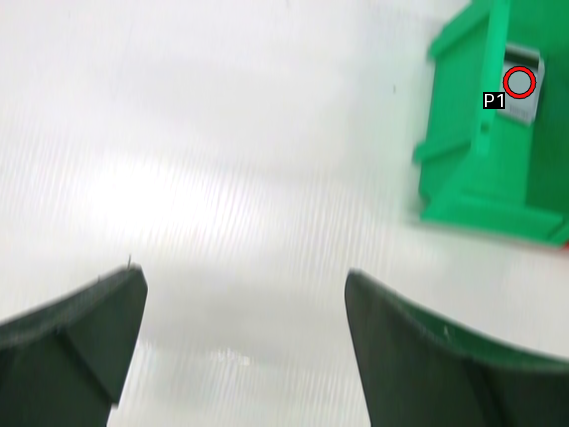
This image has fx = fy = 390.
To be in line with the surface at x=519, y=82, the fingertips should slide twenty-three centimetres to the right.
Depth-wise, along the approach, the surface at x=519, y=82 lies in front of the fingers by twenty-three centimetres.
